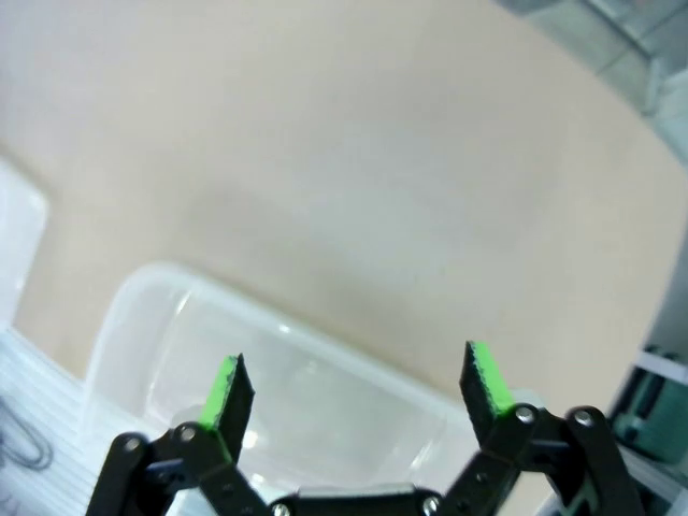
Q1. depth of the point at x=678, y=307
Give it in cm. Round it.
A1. 120

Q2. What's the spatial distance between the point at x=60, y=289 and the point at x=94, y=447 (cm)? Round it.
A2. 33

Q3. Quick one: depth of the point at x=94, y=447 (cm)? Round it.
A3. 49

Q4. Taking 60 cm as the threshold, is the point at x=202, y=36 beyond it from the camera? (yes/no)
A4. no

